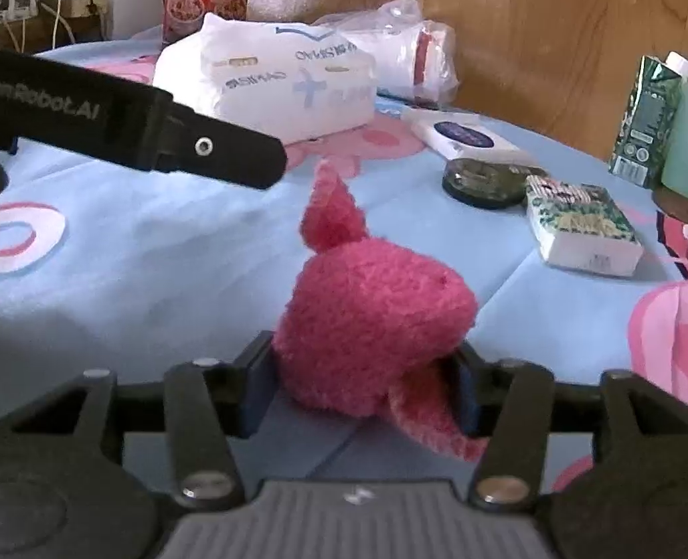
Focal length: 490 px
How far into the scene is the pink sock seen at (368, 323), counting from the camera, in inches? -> It's roughly 4.5 inches from the lens.
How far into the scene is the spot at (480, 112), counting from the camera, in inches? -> It's roughly 21.2 inches from the lens.
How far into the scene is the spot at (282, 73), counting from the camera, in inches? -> It's roughly 12.0 inches from the lens.
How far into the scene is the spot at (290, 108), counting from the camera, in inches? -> It's roughly 12.2 inches from the lens.
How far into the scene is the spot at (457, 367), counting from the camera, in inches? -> It's roughly 4.3 inches from the lens.
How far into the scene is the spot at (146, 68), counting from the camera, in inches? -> It's roughly 19.4 inches from the lens.
